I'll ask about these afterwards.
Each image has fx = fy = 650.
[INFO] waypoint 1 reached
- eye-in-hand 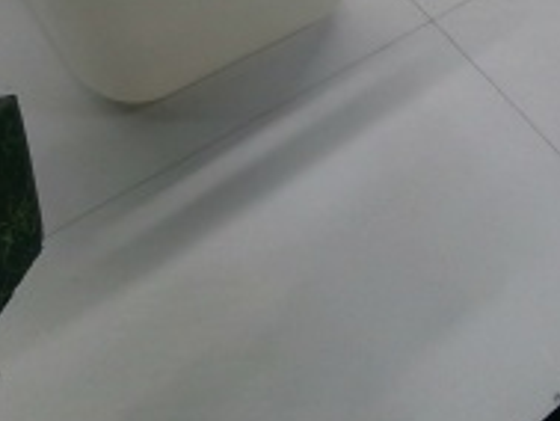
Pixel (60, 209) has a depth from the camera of 17.2 cm.
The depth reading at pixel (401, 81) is 19.4 cm.
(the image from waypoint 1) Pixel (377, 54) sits 19.8 cm from the camera.
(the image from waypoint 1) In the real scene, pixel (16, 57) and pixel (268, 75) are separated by 7.4 cm, point to point.
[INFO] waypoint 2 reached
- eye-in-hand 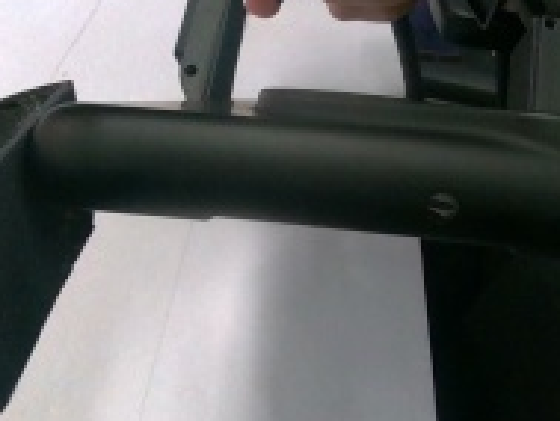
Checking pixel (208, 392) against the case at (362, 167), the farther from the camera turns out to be pixel (208, 392).
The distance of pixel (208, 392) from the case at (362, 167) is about 18.1 cm.
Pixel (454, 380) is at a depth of 26.7 cm.
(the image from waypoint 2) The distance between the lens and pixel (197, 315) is 26.3 cm.
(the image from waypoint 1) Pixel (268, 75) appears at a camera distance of 19.3 cm.
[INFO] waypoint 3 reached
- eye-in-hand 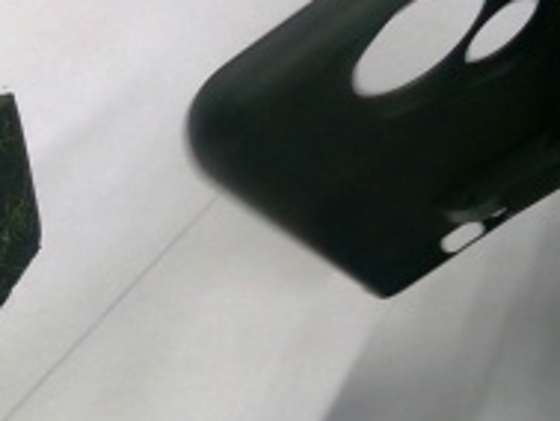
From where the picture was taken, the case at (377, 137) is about 13.0 cm away.
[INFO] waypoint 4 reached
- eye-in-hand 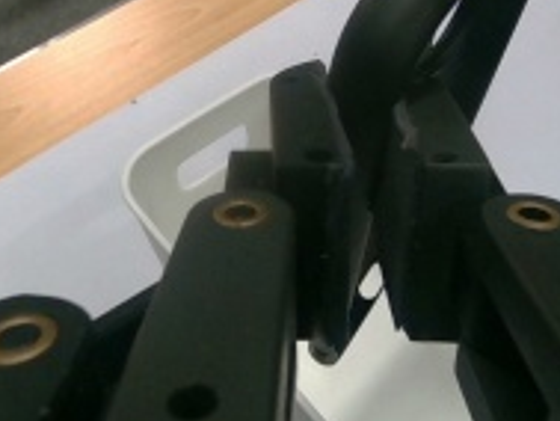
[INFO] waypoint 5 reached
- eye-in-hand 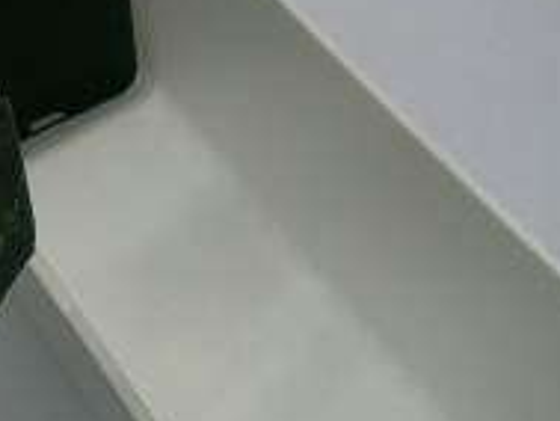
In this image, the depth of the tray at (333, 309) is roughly 23.1 cm.
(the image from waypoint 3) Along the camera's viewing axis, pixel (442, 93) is 12.9 cm out.
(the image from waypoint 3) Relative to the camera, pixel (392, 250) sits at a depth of 18.9 cm.
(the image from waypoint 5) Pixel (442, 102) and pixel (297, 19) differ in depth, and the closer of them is pixel (297, 19).
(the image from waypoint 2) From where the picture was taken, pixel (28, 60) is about 35.3 cm away.
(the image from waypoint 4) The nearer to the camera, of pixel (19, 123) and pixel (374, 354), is pixel (374, 354).
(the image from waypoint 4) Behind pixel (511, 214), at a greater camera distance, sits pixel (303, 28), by 35.3 cm.
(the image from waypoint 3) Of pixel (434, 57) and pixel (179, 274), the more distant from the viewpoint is pixel (434, 57).
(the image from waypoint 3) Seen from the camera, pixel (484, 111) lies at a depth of 14.7 cm.
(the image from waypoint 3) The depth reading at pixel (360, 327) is 27.3 cm.
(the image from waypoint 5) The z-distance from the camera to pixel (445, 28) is 32.4 cm.
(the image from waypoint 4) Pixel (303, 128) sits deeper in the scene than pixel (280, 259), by 2.0 cm.
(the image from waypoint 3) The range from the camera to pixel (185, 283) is 26.7 cm.
